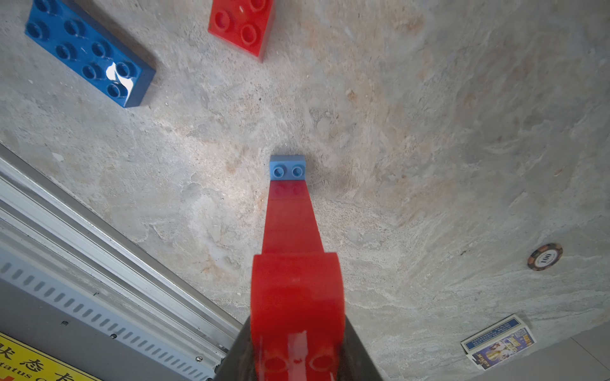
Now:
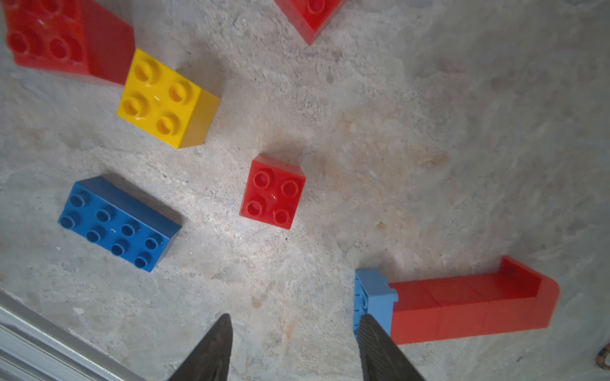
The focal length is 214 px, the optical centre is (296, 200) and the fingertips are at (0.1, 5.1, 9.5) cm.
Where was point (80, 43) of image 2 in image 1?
out of view
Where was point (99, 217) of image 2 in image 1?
[67, 29]
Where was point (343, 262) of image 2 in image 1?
[314, 132]
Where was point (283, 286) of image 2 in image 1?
[256, 152]
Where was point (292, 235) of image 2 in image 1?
[265, 96]
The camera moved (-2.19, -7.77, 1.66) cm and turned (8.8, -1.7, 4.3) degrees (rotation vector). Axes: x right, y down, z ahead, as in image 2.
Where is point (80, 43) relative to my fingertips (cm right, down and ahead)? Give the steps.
In image 1: out of view, so can't triangulate
Depth ≈ 9.9 cm
Right of the camera ≈ -10.0 cm
Down from the camera ≈ -6.8 cm
From the fingertips = (right, down, depth) - fingertips = (-10.0, -6.8, 9.9) - (0.1, 5.1, 9.5) = (-10.1, -11.9, 0.4) cm
If I closed now, would that point be between the fingertips? no
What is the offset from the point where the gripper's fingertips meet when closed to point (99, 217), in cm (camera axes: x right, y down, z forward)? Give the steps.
In image 1: (67, 29)
Lens distortion: small, but non-square pixels can throw off triangulation
Depth ≈ 13.7 cm
Right of the camera = (x - centre x) · depth / focal length = (99 - 296) · 13.7 / 214 = -12.6 cm
Down from the camera = (y - centre y) · depth / focal length = (217 - 200) · 13.7 / 214 = 1.1 cm
From the fingertips = (right, down, depth) - fingertips = (-12.6, 1.1, 13.7) - (0.1, 5.1, 9.5) = (-12.7, -4.0, 4.2) cm
If I closed now, would that point be between the fingertips? no
